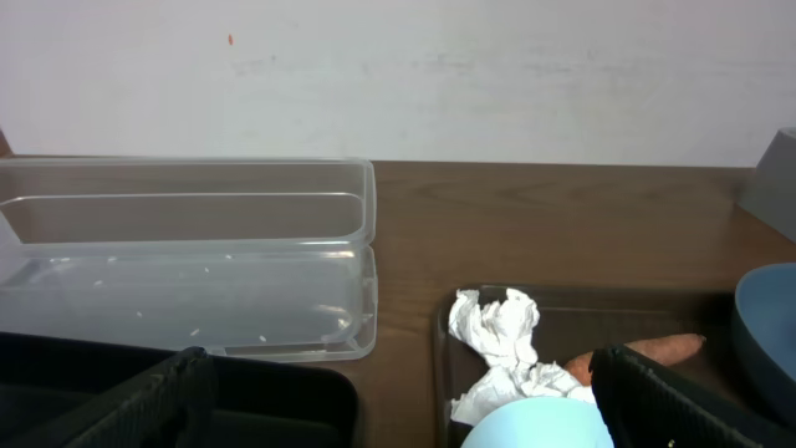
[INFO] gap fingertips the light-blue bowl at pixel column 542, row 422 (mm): 150
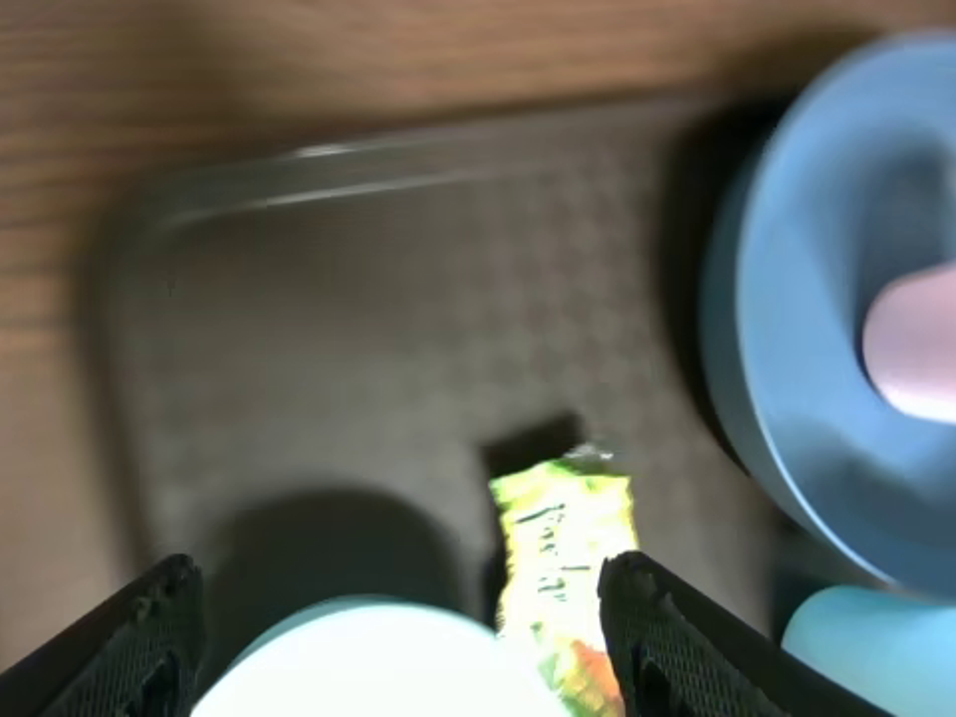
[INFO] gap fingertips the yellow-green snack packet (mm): 142
